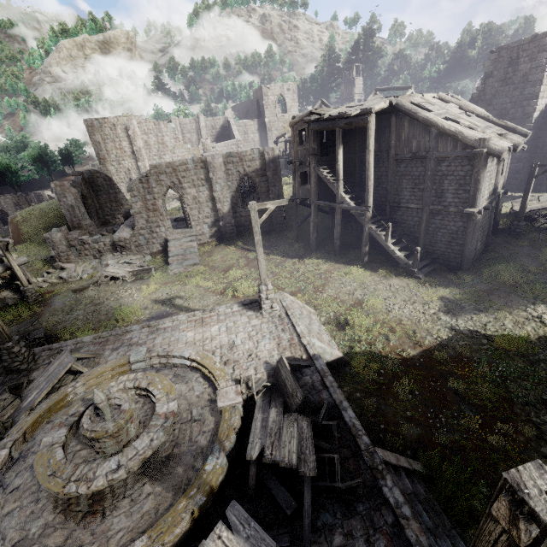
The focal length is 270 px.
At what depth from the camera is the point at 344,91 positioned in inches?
2328

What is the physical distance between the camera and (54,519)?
5.54 meters

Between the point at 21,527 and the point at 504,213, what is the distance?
28678 millimetres

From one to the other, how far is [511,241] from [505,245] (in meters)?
0.50

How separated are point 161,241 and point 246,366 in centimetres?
1933

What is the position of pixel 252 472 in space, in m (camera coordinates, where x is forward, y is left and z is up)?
(5.75, 0.44, -4.18)

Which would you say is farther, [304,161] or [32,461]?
[304,161]

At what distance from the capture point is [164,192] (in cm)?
2362

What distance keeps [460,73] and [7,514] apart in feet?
271

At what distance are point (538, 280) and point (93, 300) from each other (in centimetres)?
2600

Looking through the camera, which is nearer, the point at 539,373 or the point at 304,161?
the point at 539,373

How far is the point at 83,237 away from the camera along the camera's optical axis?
2373cm

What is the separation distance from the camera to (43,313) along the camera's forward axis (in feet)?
58.8

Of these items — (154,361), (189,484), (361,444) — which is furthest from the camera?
(154,361)

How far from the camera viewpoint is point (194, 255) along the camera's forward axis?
22.9 metres

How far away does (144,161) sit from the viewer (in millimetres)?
39250

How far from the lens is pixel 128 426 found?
6668 mm

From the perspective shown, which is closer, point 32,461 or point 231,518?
point 231,518

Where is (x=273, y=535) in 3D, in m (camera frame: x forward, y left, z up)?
(5.11, -0.01, -4.89)

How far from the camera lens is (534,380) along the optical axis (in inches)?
367

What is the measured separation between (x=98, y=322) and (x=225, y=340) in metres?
9.87

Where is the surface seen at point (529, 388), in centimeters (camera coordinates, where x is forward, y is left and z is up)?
(910, -852, -383)

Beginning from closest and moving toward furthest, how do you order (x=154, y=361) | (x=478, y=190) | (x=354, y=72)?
(x=154, y=361)
(x=478, y=190)
(x=354, y=72)
